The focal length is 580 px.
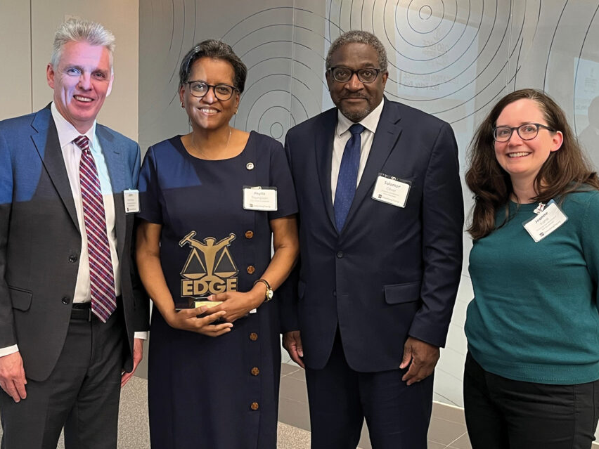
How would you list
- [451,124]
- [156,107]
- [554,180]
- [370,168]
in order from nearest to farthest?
[554,180] → [370,168] → [451,124] → [156,107]

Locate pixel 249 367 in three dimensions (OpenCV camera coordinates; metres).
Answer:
(-0.18, 0.52, 2.13)

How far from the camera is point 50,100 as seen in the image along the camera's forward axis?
5.04 m

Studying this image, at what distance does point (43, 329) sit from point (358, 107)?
4.32 ft

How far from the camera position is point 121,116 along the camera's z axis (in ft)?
18.8

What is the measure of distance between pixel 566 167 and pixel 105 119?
4.76m

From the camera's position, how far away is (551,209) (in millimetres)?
1719

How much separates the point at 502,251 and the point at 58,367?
4.85ft

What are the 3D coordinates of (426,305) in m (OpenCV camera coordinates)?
(0.45, 0.29, 2.08)

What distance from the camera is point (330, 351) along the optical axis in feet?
7.02

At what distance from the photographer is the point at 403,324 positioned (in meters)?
2.12

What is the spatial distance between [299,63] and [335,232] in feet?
9.44

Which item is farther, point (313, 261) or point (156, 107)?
point (156, 107)

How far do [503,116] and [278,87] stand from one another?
10.3 ft

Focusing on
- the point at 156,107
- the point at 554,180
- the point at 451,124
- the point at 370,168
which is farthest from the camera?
the point at 156,107

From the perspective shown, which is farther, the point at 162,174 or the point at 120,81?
the point at 120,81

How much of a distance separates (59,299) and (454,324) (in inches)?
114

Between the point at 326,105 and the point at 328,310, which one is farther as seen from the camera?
the point at 326,105

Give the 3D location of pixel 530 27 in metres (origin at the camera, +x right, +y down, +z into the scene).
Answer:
(1.41, -1.20, 3.54)

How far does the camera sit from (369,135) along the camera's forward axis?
2.18 metres

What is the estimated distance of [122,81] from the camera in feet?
18.7

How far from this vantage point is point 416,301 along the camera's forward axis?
214 centimetres

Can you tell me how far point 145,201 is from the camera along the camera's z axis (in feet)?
7.00
